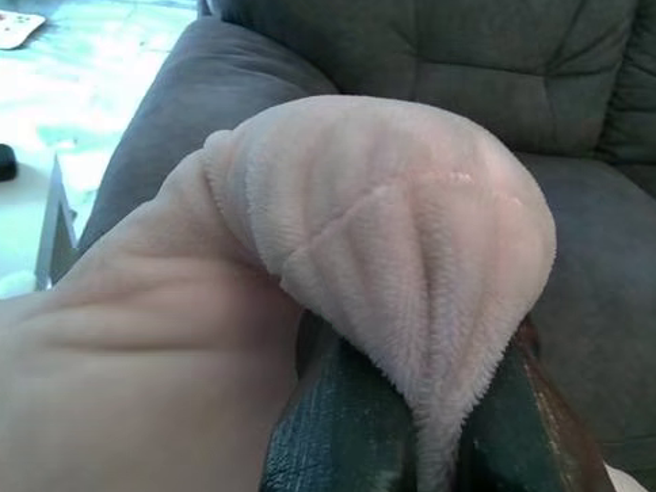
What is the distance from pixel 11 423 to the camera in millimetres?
109

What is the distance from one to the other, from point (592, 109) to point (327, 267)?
955 mm

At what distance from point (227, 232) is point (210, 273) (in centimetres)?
1.1

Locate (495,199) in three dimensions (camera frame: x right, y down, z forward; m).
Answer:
(0.021, -0.006, 0.067)

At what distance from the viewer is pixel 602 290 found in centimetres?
58.6

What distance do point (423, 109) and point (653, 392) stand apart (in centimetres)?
57.4

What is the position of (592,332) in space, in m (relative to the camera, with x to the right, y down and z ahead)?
(0.276, 0.090, 0.546)

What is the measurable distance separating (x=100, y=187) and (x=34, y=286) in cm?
24.2

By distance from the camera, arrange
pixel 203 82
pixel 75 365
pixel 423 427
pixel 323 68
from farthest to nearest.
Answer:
pixel 323 68, pixel 203 82, pixel 75 365, pixel 423 427

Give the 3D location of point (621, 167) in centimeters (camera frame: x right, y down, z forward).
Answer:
(50.6, -13.6, 91.1)

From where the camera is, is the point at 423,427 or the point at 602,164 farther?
the point at 602,164

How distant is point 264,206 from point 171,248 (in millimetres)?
48

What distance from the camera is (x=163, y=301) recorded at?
0.117m

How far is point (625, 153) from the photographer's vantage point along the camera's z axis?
917 millimetres

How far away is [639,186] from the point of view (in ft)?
2.799

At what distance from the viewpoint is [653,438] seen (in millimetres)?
527

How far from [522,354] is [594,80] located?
0.947 meters

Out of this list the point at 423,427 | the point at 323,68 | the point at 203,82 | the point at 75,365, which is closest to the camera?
the point at 423,427

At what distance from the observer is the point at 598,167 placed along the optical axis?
34.36 inches

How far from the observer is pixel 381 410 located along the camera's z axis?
0.058m

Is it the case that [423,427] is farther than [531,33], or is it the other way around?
[531,33]

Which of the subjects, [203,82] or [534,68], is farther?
[534,68]

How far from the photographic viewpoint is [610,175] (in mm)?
852
